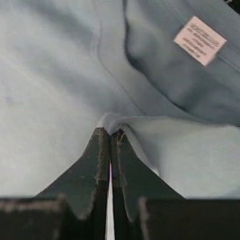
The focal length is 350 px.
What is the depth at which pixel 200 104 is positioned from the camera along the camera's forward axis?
246 mm

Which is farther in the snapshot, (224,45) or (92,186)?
(224,45)

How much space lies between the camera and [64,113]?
0.31 m

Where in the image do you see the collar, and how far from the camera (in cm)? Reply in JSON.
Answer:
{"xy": [109, 5], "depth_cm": 24.2}

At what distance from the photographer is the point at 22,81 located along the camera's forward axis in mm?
312

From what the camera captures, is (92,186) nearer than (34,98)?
Yes

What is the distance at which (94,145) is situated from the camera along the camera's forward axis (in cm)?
12.2

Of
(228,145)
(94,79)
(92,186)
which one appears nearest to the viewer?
(92,186)

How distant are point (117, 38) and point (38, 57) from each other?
79mm

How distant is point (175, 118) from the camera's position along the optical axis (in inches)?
10.07

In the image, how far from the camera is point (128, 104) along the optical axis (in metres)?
0.27

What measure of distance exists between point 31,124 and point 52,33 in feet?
0.32

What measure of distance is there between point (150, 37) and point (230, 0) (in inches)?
2.25

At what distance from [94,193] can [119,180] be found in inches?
0.45

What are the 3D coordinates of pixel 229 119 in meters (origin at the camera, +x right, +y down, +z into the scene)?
(0.074, -0.001, 0.241)

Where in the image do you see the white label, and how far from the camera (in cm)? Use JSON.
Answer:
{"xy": [199, 40], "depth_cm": 21.3}

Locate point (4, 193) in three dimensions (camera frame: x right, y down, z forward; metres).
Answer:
(-0.131, 0.083, 0.402)

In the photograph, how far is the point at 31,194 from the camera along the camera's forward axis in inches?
14.89

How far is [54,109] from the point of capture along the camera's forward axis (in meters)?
0.31
